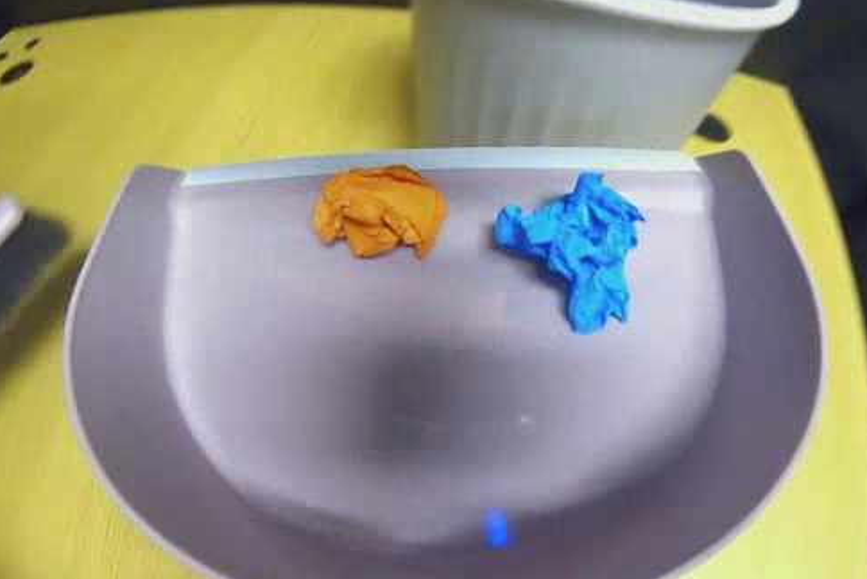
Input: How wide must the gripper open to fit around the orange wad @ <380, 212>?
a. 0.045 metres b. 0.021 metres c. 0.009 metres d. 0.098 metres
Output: a
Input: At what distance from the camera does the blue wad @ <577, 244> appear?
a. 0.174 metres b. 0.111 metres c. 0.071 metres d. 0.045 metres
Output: a
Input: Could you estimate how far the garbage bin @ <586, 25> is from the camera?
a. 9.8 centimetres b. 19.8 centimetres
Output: b
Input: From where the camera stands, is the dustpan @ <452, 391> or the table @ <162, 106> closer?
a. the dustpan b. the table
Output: a
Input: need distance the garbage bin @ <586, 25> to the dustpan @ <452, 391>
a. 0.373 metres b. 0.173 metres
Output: b
